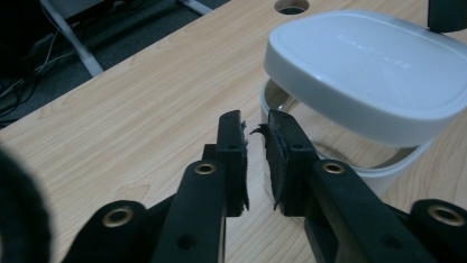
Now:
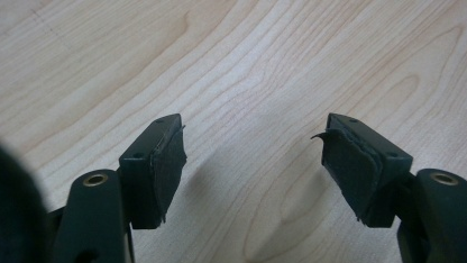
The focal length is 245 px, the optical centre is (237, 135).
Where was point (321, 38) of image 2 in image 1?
out of view
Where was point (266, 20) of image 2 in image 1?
out of view
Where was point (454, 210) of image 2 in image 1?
on the gripper
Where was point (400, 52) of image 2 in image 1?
out of view
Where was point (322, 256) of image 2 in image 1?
out of view
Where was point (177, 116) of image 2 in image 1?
on the gripper
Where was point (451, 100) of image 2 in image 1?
out of view
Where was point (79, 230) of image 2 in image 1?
on the gripper
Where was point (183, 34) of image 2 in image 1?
out of view
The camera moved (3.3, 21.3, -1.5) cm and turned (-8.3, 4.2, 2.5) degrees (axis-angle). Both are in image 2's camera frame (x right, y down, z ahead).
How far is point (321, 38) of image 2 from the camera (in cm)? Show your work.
Match in image 1: out of view, so can't triangulate
Depth by eye ~ 14.7 cm
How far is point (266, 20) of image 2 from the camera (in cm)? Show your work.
Match in image 1: out of view, so can't triangulate
Depth by eye ~ 15.7 cm
